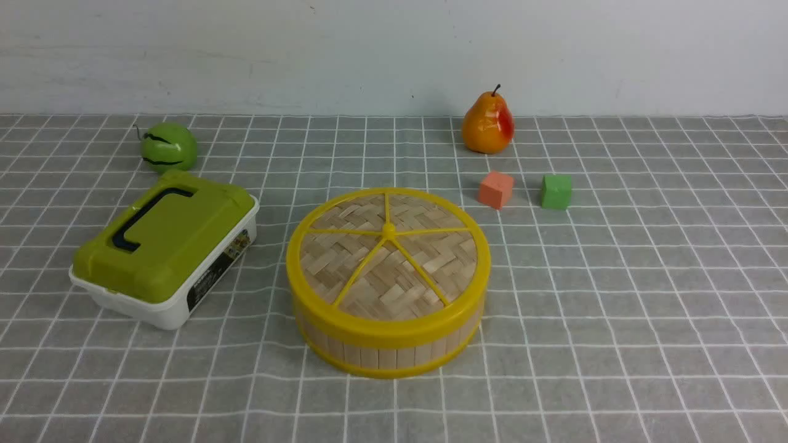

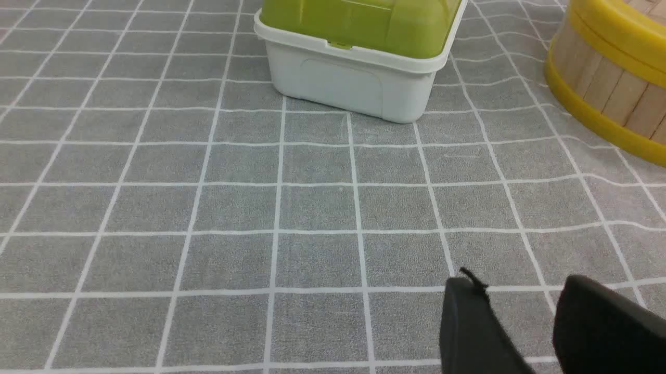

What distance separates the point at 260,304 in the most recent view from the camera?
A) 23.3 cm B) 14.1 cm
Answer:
A) 23.3 cm
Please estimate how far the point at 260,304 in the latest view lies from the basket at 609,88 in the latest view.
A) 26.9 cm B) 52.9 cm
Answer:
A) 26.9 cm
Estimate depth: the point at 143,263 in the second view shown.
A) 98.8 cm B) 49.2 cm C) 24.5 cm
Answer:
C) 24.5 cm
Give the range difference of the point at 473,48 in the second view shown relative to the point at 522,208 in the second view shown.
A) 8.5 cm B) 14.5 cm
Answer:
B) 14.5 cm
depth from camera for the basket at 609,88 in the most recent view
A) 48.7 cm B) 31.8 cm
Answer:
B) 31.8 cm
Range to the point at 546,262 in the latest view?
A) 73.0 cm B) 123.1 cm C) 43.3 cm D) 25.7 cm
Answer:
D) 25.7 cm
